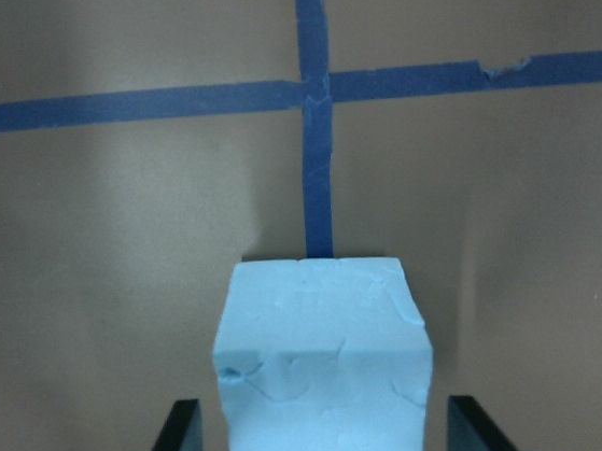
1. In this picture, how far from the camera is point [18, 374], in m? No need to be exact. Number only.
0.21
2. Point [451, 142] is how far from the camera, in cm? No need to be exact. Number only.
18
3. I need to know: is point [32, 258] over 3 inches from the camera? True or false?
true
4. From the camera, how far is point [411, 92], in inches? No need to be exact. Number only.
7
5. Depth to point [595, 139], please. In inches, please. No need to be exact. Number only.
7
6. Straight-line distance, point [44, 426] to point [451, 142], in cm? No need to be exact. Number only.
21
